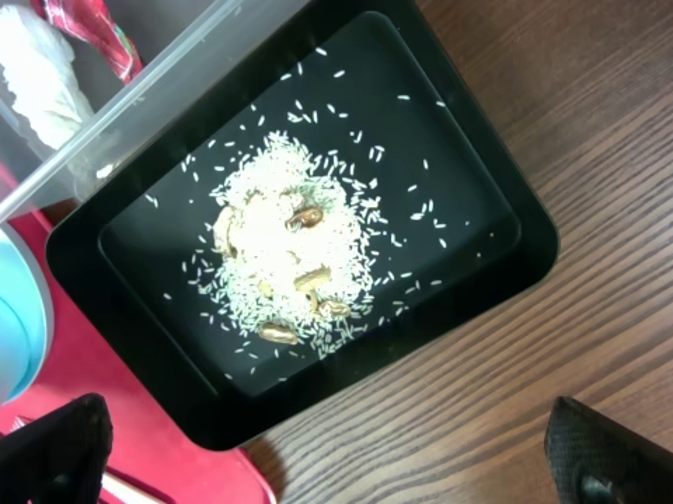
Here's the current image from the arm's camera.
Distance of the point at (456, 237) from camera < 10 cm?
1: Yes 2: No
2: No
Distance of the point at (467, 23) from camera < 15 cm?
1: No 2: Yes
1: No
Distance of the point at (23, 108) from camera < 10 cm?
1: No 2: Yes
1: No
